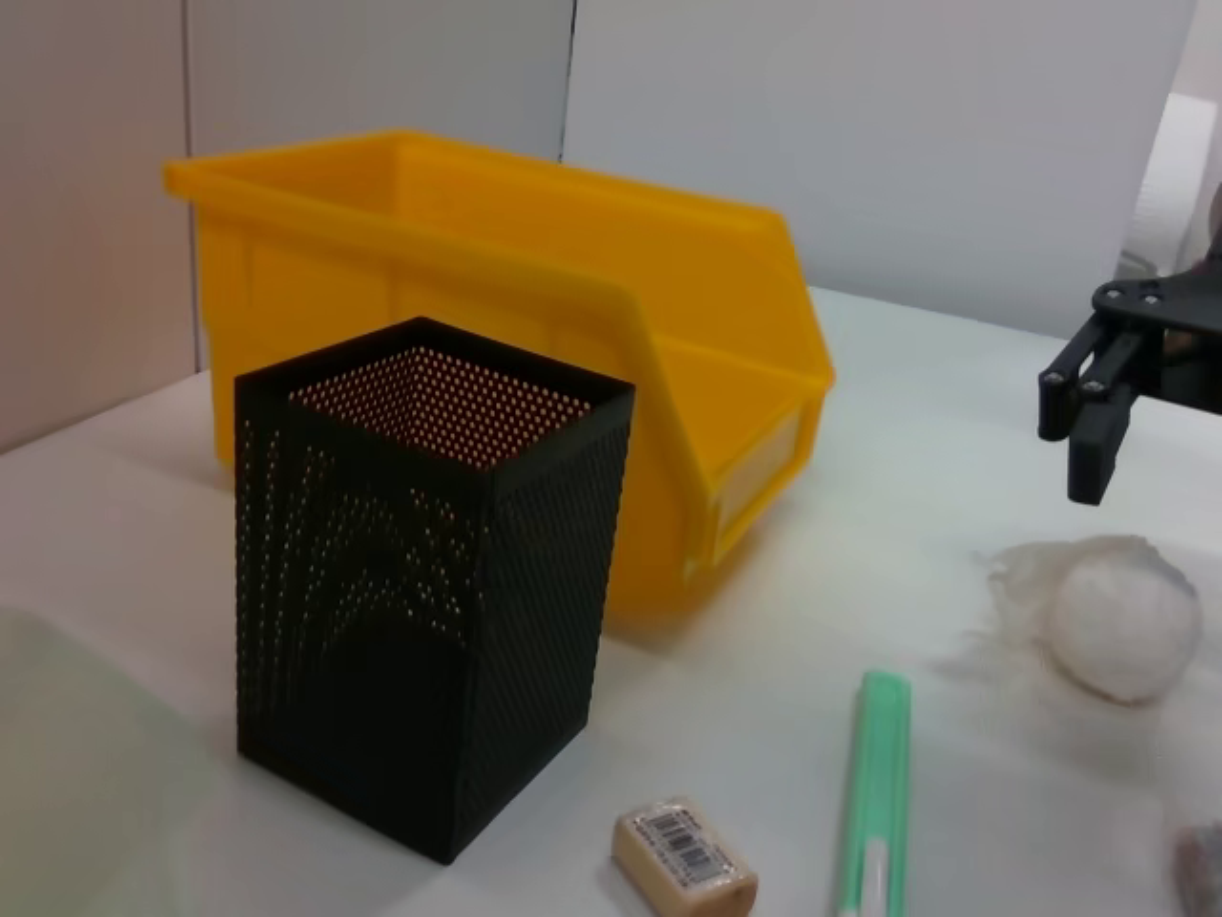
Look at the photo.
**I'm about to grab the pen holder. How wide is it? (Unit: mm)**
98 millimetres

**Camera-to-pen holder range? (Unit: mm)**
261 millimetres

